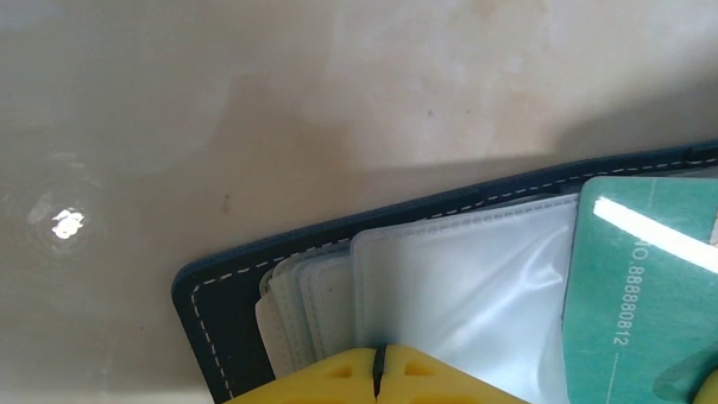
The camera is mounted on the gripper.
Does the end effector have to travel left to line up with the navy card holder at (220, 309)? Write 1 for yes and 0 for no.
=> 1
